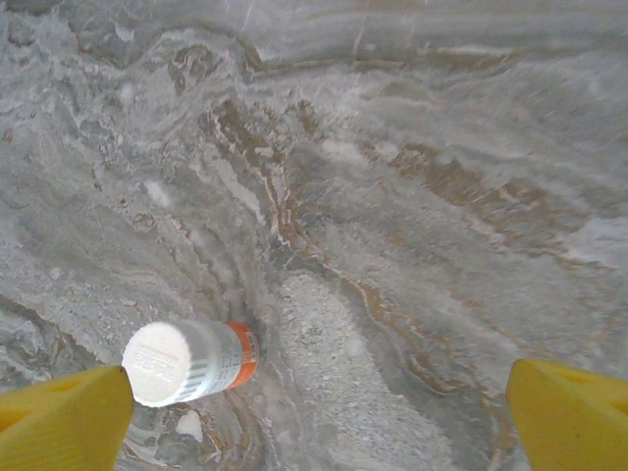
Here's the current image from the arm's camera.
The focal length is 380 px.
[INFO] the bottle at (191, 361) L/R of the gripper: Left.
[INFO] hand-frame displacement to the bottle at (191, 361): Left by 61 mm / down by 63 mm / forward by 73 mm.
